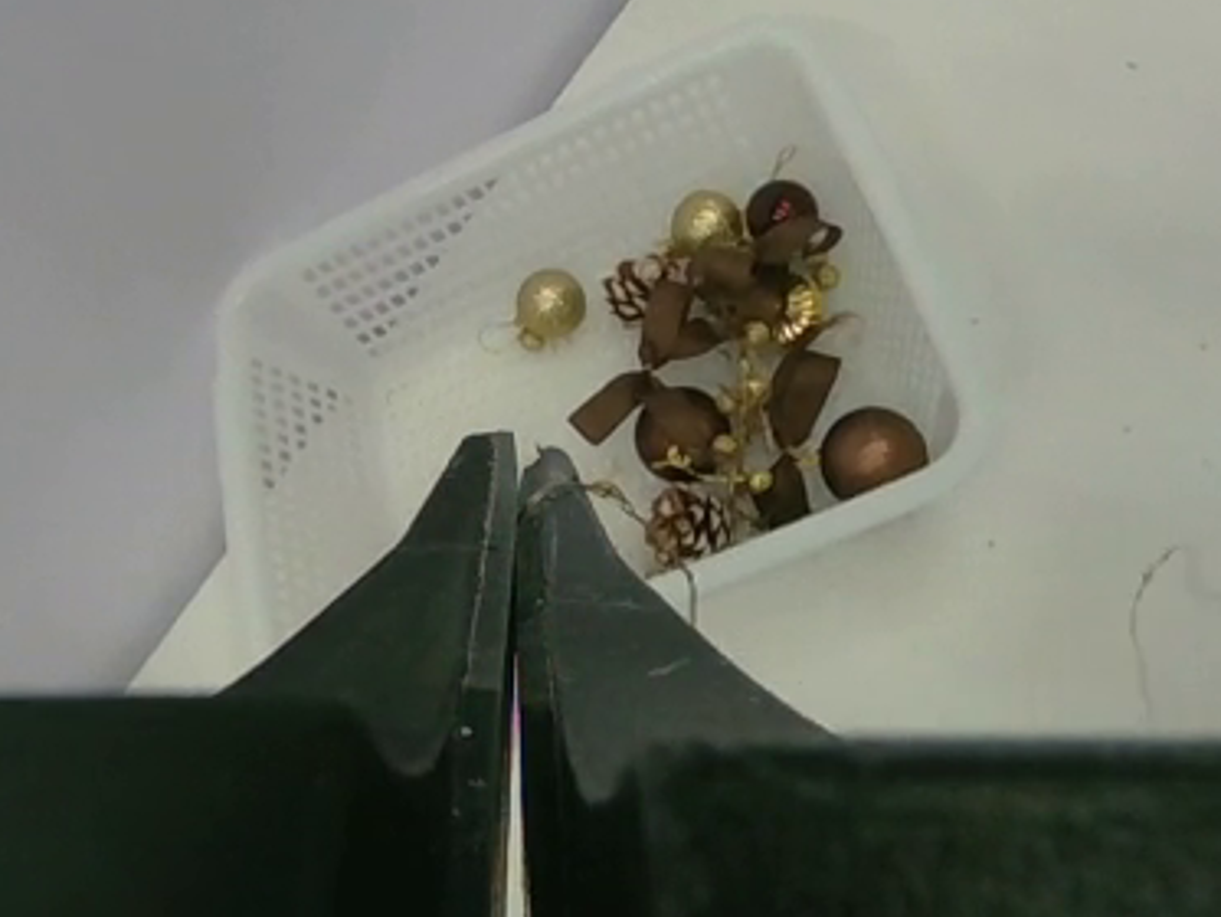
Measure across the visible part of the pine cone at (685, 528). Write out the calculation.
Physical span ≈ 3.8 cm
Edge pixels: (649, 528), (731, 528)
Span in pixels = 731 − 649 = 82 px
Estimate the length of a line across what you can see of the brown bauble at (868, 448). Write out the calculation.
Physical span ≈ 4.5 cm
Edge pixels: (823, 468), (916, 427)
Span in pixels = √((916 − 823)² + (468 − 427)²) = 102 px
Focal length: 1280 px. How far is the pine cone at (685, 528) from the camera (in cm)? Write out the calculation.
Depth = focal length × physical span ÷ span in pixels = 1280 × 3.8 ÷ 82 = 59.3 cm
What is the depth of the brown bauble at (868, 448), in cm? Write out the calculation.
Depth = focal length × physical span ÷ span in pixels = 1280 × 4.5 ÷ 102 = 56.5 cm
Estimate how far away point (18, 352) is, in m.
0.62
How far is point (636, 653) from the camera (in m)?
0.09
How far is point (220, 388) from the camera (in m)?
0.67
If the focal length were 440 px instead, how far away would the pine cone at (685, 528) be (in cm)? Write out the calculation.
Depth = focal length × physical span ÷ span in pixels = 440 × 3.8 ÷ 82 = 20.4 cm
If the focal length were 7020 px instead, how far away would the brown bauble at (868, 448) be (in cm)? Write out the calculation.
Depth = focal length × physical span ÷ span in pixels = 7020 × 4.5 ÷ 102 = 309.7 cm
